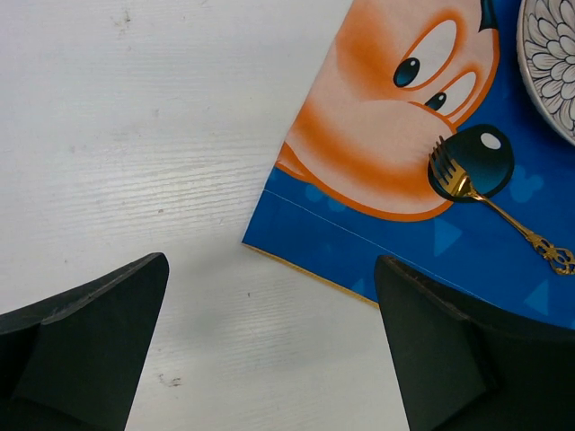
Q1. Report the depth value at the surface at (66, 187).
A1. 249 millimetres

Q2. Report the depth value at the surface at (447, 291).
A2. 99 millimetres

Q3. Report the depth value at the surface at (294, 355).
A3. 280 millimetres

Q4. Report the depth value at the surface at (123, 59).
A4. 257 millimetres

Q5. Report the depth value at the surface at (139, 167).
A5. 259 millimetres

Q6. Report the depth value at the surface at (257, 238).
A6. 274 millimetres

